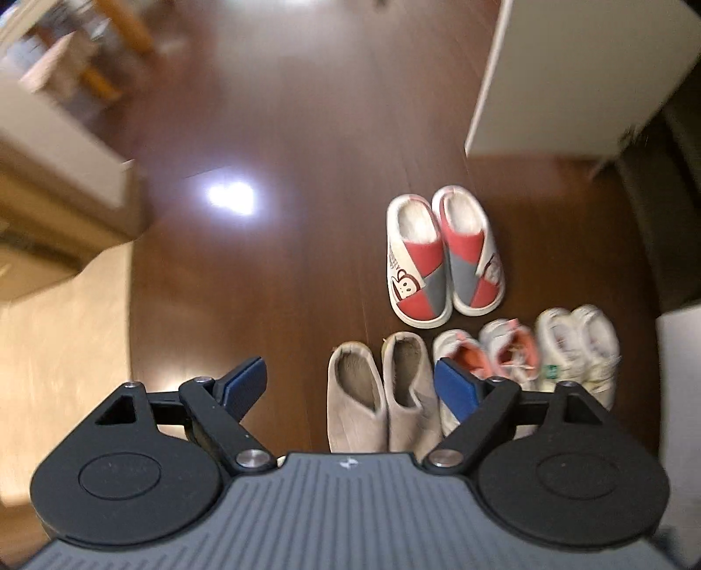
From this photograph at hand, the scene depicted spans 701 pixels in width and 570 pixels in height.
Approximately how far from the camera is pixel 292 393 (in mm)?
647

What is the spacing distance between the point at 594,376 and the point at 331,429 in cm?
52.9

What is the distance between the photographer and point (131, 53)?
1.00 meters

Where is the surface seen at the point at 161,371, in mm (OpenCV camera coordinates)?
(-464, 197, 685)

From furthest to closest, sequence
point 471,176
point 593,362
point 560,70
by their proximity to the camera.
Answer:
point 471,176, point 593,362, point 560,70

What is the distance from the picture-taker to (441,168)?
2.289ft

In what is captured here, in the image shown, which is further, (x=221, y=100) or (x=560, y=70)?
(x=221, y=100)

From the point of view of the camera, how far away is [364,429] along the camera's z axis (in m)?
0.55

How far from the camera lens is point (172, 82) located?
2.886 ft

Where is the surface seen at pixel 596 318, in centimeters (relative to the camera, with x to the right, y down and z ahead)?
(50.5, 5.8, 53.7)

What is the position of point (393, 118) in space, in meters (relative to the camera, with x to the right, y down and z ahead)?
(0.102, -0.430, 0.736)

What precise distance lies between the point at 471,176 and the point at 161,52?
1.37 meters

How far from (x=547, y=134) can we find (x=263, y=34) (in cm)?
99.2

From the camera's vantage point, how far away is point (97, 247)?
0.76 meters

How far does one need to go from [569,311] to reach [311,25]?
116.9 centimetres

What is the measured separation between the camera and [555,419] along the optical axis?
69mm

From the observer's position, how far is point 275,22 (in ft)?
2.89

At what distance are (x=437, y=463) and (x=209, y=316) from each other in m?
0.72

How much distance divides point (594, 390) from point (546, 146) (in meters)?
0.51

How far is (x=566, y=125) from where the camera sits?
474mm

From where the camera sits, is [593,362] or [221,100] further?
[221,100]

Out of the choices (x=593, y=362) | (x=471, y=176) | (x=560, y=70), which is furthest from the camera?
(x=471, y=176)
